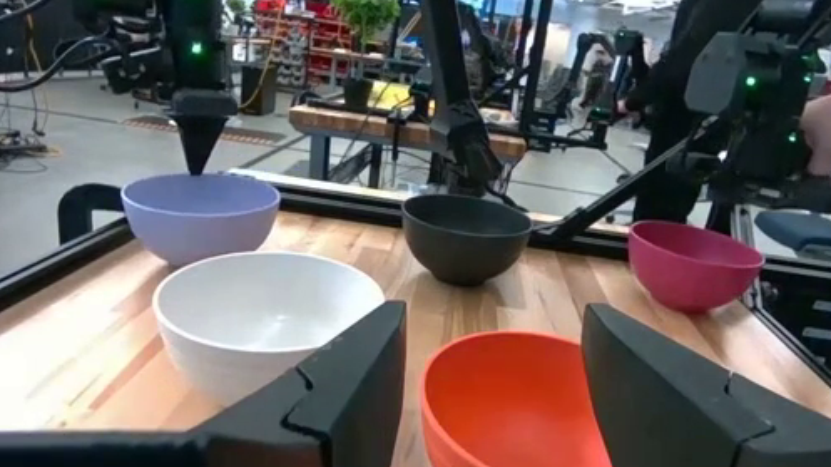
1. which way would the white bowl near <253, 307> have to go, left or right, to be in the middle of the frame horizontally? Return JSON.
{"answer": "right"}
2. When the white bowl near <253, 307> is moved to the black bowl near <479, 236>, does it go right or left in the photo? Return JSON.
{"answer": "right"}
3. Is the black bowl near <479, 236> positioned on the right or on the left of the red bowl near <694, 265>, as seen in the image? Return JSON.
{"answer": "left"}
